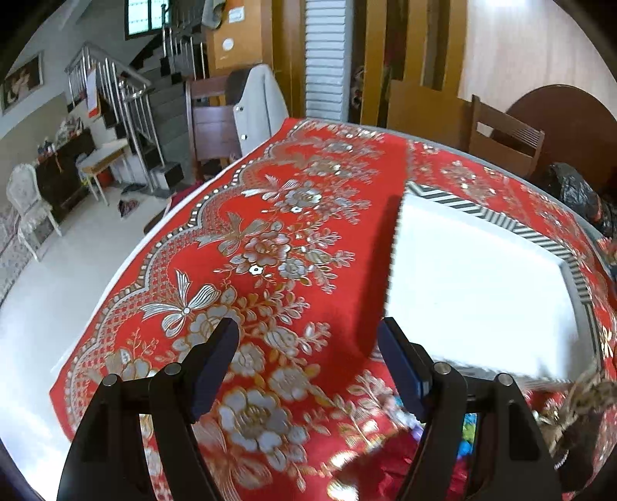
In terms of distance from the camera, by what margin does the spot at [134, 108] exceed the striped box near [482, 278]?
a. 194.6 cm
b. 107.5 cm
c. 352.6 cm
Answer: b. 107.5 cm
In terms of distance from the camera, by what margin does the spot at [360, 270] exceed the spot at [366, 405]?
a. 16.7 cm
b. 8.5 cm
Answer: b. 8.5 cm
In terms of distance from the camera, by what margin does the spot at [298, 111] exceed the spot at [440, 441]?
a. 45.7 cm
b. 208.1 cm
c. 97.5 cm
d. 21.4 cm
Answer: c. 97.5 cm
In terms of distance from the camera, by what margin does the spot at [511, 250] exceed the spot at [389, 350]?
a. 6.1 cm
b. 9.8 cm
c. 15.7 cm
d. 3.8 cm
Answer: c. 15.7 cm
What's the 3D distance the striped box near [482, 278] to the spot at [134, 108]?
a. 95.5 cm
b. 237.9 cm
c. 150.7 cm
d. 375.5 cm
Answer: b. 237.9 cm
